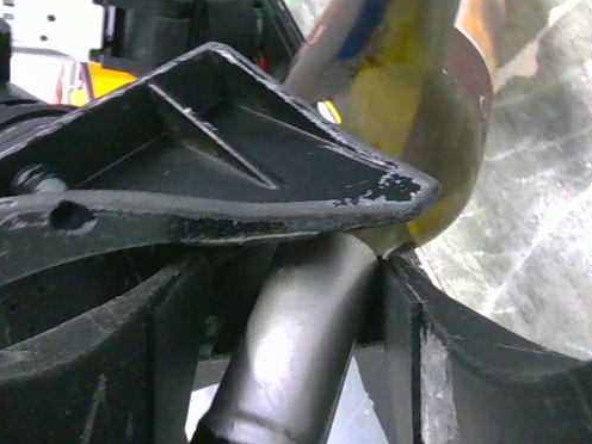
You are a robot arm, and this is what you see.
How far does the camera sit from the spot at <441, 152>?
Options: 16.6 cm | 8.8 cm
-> 16.6 cm
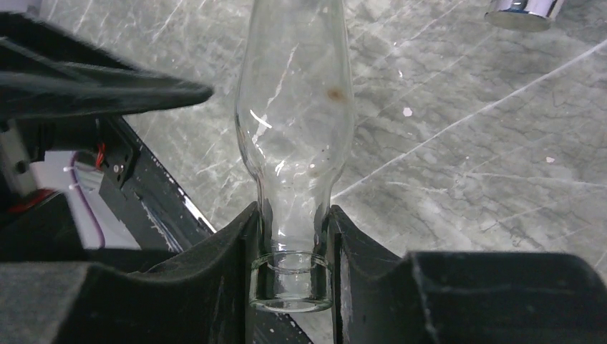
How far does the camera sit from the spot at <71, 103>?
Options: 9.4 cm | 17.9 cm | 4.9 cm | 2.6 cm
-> 9.4 cm
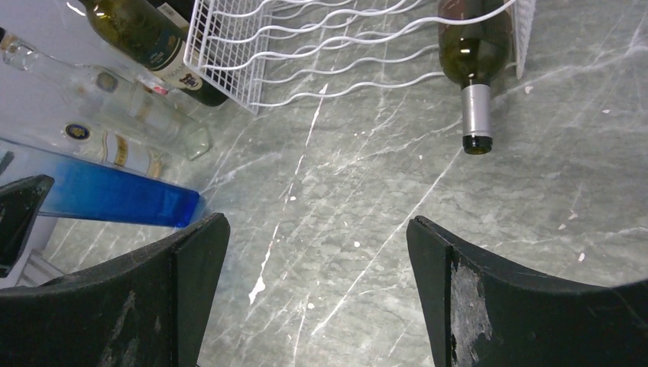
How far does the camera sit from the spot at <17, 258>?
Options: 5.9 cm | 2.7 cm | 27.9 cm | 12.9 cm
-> 27.9 cm
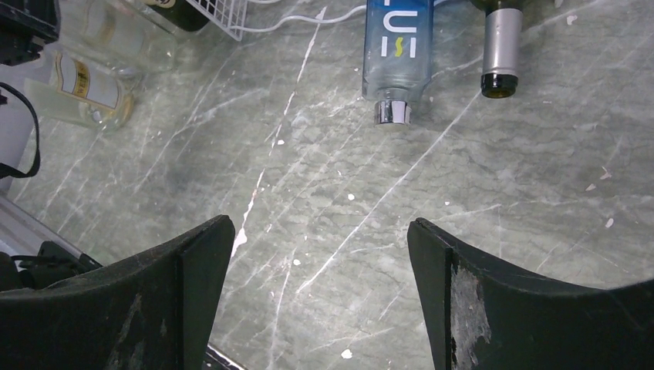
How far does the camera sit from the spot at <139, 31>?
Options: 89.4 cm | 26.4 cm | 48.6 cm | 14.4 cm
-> 48.6 cm
